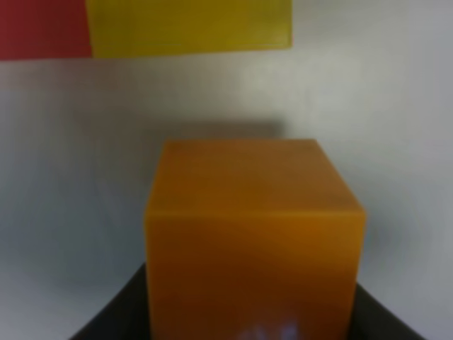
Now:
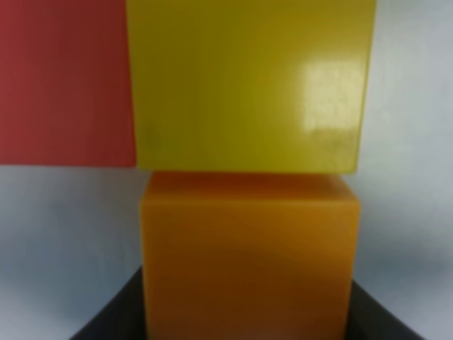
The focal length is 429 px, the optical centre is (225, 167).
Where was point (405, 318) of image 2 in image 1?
hidden
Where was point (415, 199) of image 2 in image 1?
[359, 101]
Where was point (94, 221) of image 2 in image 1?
[65, 147]
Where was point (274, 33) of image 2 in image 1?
out of view
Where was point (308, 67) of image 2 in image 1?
out of view
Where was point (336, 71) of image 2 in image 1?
out of view
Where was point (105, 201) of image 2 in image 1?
[74, 126]
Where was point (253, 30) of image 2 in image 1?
out of view
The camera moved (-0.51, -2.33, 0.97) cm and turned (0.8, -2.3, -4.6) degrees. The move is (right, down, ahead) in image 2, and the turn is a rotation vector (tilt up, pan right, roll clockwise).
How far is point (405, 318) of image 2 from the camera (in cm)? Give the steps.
In image 1: hidden, so can't triangulate
Estimated depth: about 13.2 cm
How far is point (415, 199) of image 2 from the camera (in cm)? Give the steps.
In image 1: (359, 101)
Lens distortion: small
Without the rotation = (359, 101) rotated by (-0.8, 2.3, 4.6) degrees = (383, 118)
Disparity in y = 118 - 199 = -81 px
Pixels from centre = 118 - 167 = -49 px
Depth = (focal length * move down - pixels from centre * move ahead) / disparity = (429 * (-2.33) - (-49) * 0.97) / (-81) = (-999.57 - (-47.53)) / (-81) = -952.04 / (-81) = 11.8 cm
